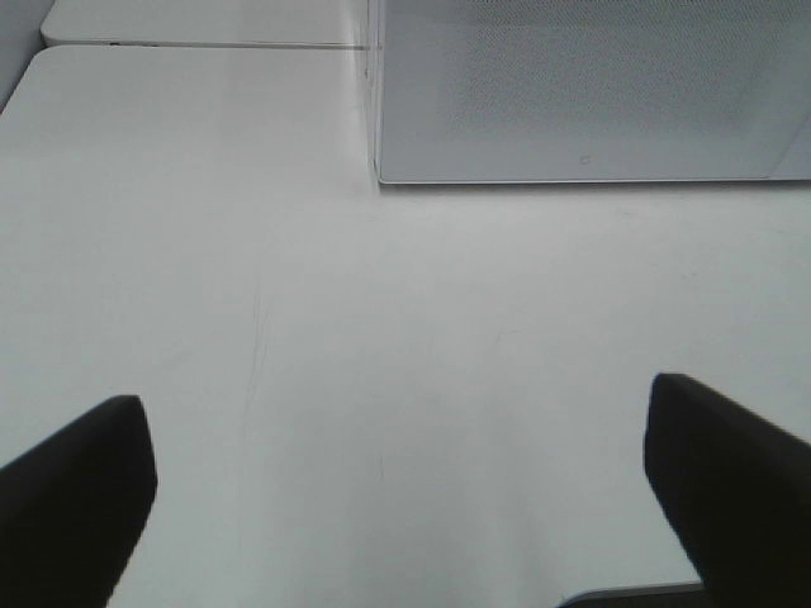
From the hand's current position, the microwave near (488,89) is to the right.
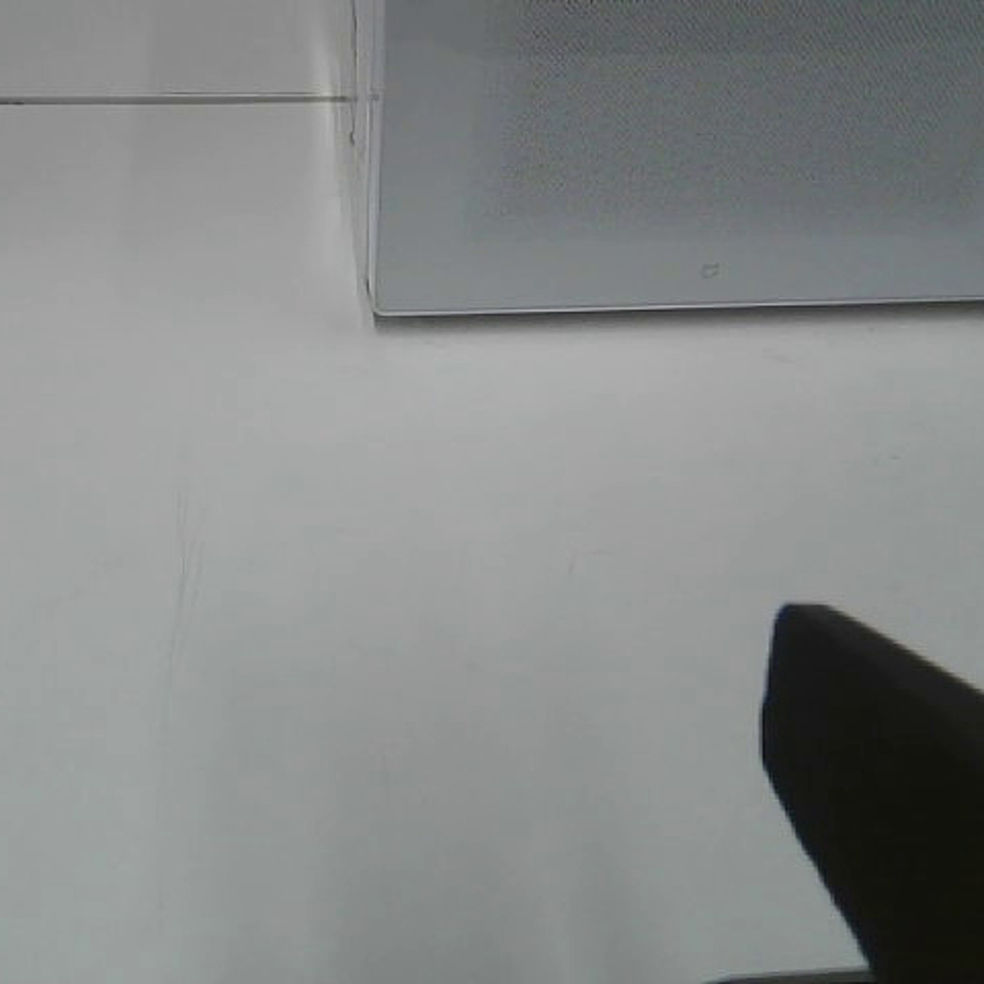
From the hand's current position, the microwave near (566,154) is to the right.
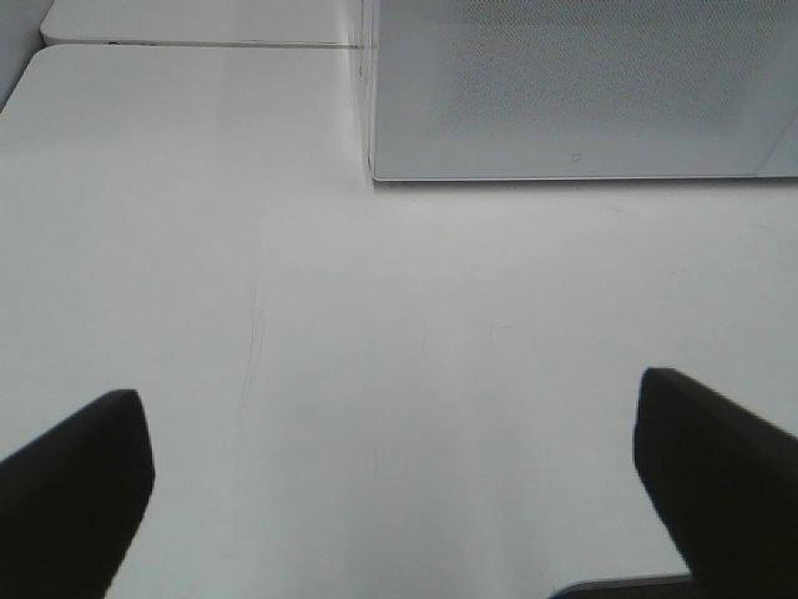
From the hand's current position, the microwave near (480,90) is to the right.
